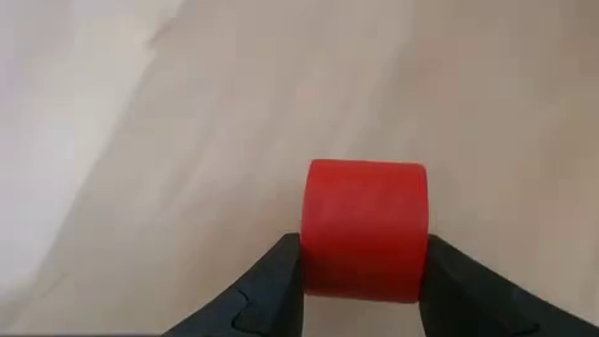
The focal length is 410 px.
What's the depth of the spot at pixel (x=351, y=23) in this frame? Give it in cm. 15.0 centimeters.
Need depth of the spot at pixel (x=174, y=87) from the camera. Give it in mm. 137 millimeters.
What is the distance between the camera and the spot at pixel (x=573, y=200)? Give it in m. 0.155 meters.
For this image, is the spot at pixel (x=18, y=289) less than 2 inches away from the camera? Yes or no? No.
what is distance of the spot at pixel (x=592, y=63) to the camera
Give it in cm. 16.5 centimeters.
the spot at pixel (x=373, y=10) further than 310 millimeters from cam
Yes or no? No.
